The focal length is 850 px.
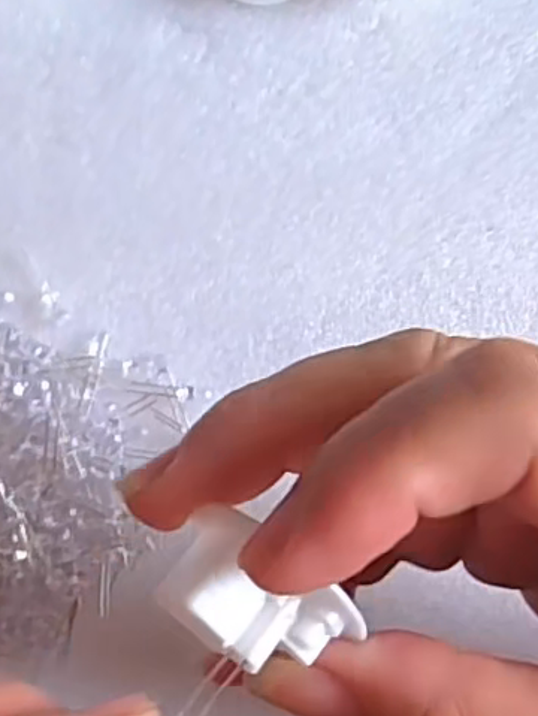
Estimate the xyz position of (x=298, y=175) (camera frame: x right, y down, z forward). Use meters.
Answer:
(0.008, -0.051, 0.243)

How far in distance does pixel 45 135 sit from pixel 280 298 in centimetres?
8.3

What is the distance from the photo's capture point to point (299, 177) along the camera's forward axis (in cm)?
24.3

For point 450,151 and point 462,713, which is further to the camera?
point 450,151

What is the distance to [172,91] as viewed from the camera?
0.826 feet

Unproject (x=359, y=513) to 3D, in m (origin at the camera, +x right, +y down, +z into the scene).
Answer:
(0.011, 0.019, 0.103)

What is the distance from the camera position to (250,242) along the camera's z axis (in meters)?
0.244

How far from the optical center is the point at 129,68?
0.254 meters

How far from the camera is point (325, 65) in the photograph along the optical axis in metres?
0.245

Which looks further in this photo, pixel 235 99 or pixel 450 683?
pixel 235 99

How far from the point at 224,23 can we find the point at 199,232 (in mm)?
60

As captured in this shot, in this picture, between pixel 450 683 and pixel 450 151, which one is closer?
pixel 450 683

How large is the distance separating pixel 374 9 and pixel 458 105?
36mm

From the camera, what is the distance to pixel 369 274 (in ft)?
0.780

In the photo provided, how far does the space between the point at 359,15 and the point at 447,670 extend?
0.188m

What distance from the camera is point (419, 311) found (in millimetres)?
234

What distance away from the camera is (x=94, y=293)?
0.817 ft

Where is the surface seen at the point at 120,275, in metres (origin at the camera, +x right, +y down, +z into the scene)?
(-0.042, -0.023, 0.249)

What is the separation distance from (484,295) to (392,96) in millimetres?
61

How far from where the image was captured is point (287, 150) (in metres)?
0.244
